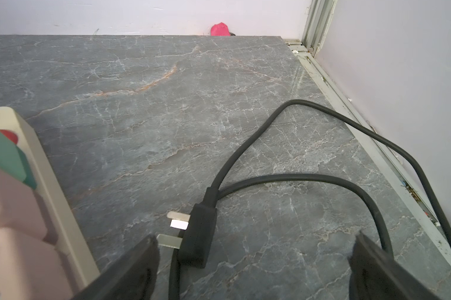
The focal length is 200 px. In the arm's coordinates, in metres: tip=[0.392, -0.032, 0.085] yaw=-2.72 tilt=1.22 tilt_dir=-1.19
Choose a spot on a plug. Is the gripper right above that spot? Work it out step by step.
Plug: at (192, 246)
Where the gripper would land: (243, 279)
Offset right in the image ≈ -0.037 m
Offset up in the image ≈ 0.011 m
Image right, in the arm's axes = (cos(yaw), sin(yaw)) = (cos(-2.72), sin(-2.72)) = (-0.912, -0.409)
Image up, in the arm's axes = (-sin(yaw), cos(yaw)) = (0.409, -0.912)
Move = offset right · image right + offset up · image up = -0.037 · (-0.912, -0.409) + 0.011 · (0.409, -0.912) = (0.038, 0.005) m
Goal = tip + move = (0.392, -0.032) + (0.038, 0.005) = (0.430, -0.027) m
Length of the move = √(0.038² + 0.005²) = 0.038 m
Lined up (within 0.02 m)? 0.038 ≥ 0.02, so no
